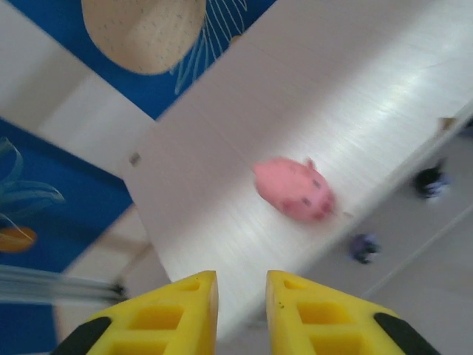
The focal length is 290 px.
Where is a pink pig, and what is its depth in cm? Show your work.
Pixel: (293, 186)
Edges: (273, 159), (314, 219)
Apparent span = sqrt((314 - 273)**2 + (219 - 159)**2) = 73 px
True span ~ 4.2 cm
Depth = focal length * true span / apparent span = 290 * 4.2 / 73 = 16.7 cm
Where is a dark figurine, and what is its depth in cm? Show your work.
Pixel: (365, 248)
Edges: (355, 258), (374, 235)
Apparent span = sqrt((374 - 355)**2 + (258 - 235)**2) = 30 px
True span ~ 3.8 cm
Depth = focal length * true span / apparent span = 290 * 3.8 / 30 = 36.7 cm
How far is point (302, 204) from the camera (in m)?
0.158
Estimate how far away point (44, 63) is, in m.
0.363
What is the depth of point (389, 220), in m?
0.411
